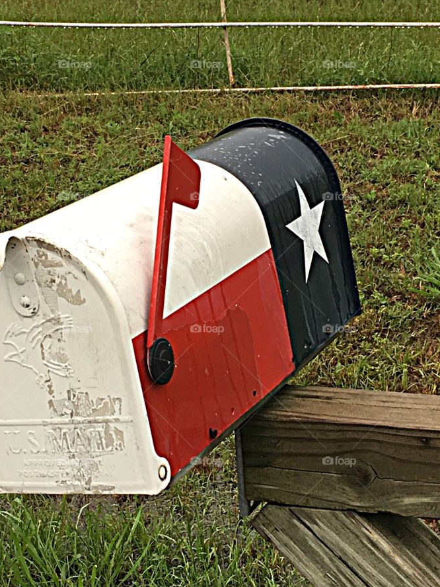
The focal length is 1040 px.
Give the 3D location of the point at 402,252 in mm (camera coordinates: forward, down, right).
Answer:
(4316, -171, 751)

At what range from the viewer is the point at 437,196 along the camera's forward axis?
181 inches

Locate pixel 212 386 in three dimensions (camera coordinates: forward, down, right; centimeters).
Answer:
(133, 12, -1)

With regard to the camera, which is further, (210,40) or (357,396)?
(210,40)

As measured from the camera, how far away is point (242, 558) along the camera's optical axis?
3040 mm

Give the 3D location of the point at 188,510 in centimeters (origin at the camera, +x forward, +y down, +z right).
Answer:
(325, 68, -10)

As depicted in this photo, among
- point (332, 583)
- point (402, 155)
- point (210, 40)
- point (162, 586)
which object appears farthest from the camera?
point (210, 40)

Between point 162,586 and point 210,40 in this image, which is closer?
point 162,586

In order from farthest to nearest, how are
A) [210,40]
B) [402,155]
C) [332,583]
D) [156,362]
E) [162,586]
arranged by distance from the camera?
[210,40] → [402,155] → [162,586] → [332,583] → [156,362]

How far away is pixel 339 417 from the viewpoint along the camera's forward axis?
56.2 inches

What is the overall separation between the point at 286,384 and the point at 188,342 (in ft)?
1.03

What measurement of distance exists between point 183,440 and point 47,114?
15.3 feet

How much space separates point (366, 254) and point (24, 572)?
6.92 feet

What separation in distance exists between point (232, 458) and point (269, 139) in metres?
2.03

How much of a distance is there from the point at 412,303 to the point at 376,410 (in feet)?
8.83

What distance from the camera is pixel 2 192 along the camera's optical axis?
4990 millimetres

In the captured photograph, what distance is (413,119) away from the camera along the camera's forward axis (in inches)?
206

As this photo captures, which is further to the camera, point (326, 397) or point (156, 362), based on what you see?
point (326, 397)

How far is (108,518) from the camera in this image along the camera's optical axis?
3.09m

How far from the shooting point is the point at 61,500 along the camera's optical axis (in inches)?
131

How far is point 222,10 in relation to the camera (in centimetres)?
591

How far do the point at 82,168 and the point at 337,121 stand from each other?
51.8 inches

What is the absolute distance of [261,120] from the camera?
5.66ft
